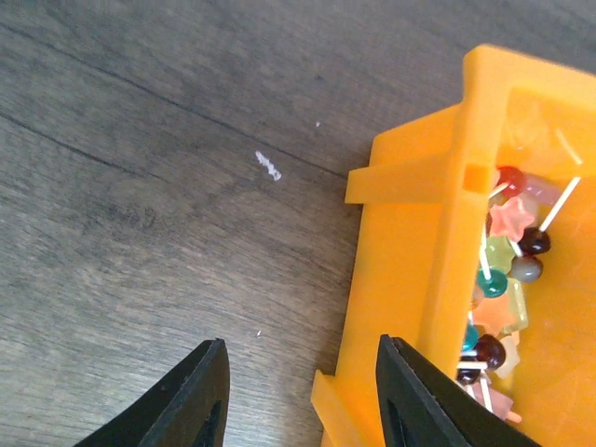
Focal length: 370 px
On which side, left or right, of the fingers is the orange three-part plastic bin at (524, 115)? right
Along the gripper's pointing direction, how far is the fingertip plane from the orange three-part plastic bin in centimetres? 4.3 centimetres
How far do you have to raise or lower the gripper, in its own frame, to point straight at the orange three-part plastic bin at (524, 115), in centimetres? 5.6 centimetres up
